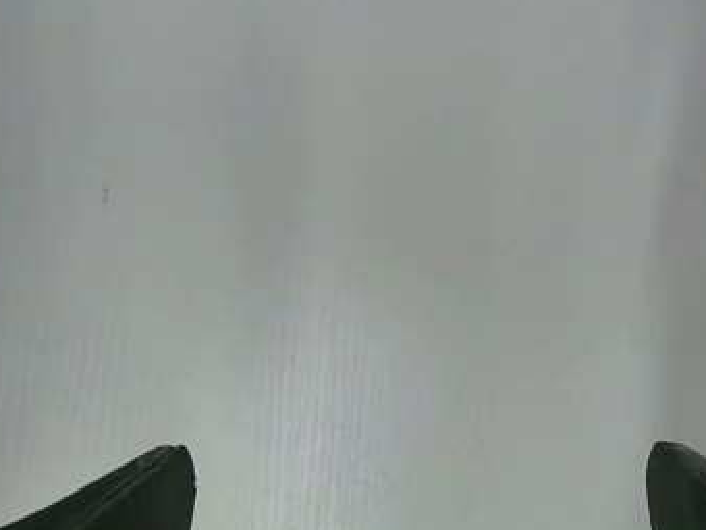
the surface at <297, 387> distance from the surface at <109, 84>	5.6 in
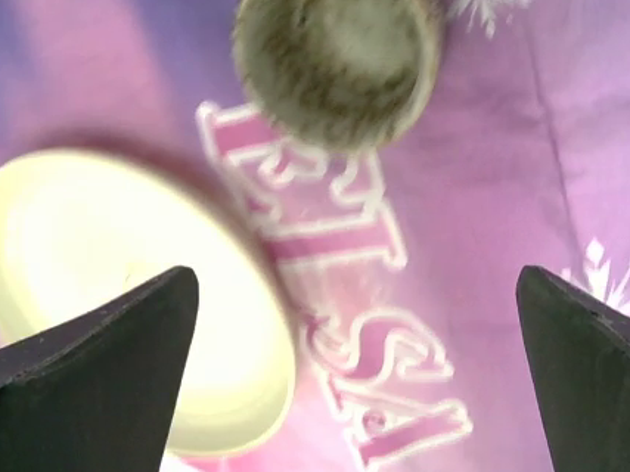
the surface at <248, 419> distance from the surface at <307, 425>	1.4 in
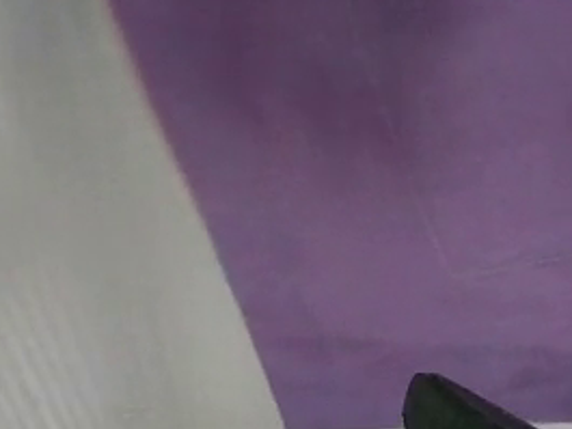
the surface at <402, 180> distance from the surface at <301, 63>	1.3 in
